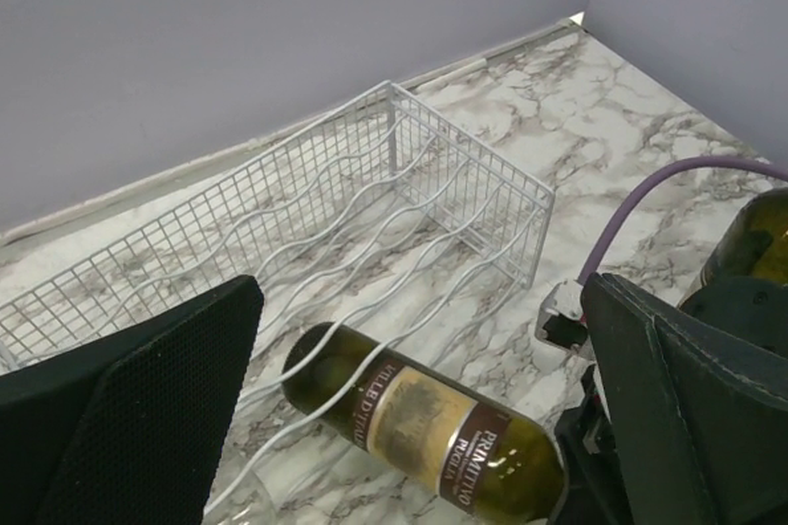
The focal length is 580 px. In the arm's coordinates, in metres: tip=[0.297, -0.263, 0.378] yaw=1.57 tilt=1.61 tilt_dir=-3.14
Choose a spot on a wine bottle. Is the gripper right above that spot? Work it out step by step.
Wine bottle: at (783, 245)
Going straight down, the gripper lands: below the picture
Offset right in the picture ~ 0.239 m
Offset up in the picture ~ 0.151 m
Picture right, in the arm's axes = (cos(yaw), sin(yaw)) = (cos(1.57), sin(1.57)) = (0.001, 1.000)
Picture up, in the arm's axes = (-sin(yaw), cos(yaw)) = (-1.000, 0.001)
Move = offset right * picture right + offset up * picture up = 0.239 * (0.001, 1.000) + 0.151 * (-1.000, 0.001) = (-0.151, 0.239) m
Goal = tip + move = (0.297, -0.263) + (-0.151, 0.239) = (0.146, -0.024) m
Length of the move = sqrt((-0.151)**2 + 0.239**2) = 0.283 m
Lined up (within 0.02 m)? 0.283 >= 0.02, so no
